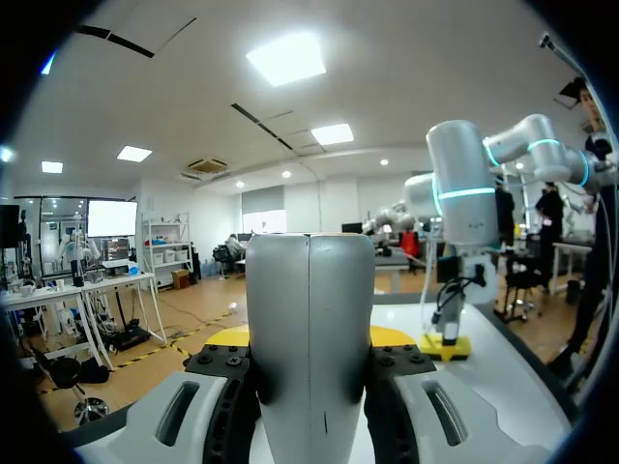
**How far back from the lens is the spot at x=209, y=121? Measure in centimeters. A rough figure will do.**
218 cm

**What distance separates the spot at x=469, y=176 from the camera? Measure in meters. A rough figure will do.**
0.22 m

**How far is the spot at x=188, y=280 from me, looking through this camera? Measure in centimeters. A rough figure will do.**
392 cm

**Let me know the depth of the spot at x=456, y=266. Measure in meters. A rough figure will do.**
0.26 m

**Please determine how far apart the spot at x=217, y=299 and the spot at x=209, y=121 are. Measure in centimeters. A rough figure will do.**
278 cm

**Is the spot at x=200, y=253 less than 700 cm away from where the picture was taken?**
yep

